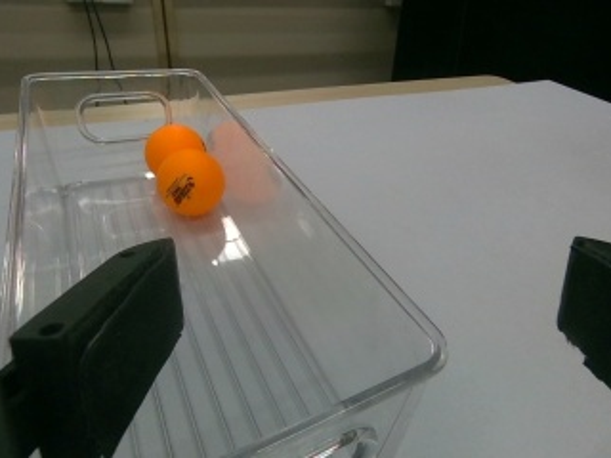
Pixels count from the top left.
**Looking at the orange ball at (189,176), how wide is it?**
4 cm

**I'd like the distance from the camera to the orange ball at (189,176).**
24 cm

